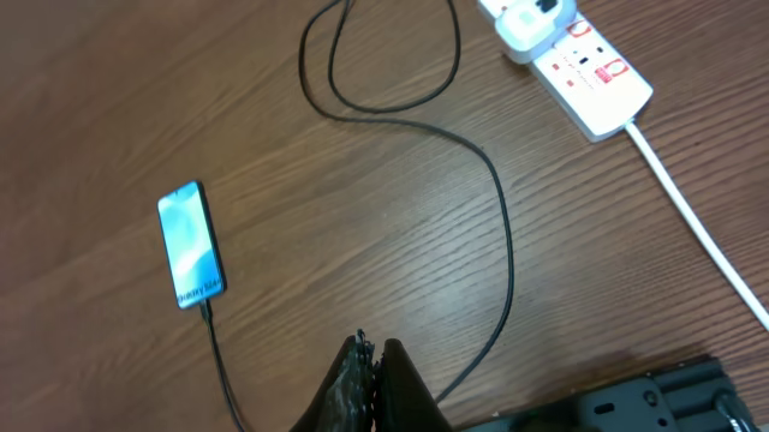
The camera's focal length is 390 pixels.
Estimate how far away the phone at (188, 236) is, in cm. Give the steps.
Actual span ≈ 15.5 cm
Edge pixels: (177, 189), (203, 299)
Apparent span = √((203 − 177)² + (299 − 189)²) = 113 px
Distance from the camera = focal length × actual span / apparent span = 390 × 15.5 / 113 = 53.5 cm
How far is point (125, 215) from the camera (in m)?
0.57
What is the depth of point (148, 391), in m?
0.50
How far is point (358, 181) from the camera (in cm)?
45.4
